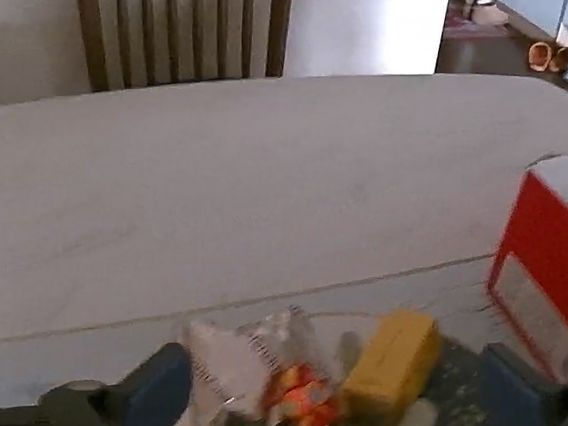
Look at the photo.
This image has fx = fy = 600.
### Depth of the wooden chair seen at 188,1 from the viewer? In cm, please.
113.9

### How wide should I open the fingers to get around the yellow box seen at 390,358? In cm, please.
4.1

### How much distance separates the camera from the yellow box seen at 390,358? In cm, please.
32.2

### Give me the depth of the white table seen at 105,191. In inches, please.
17.7

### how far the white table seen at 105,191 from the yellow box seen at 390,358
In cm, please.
26.9

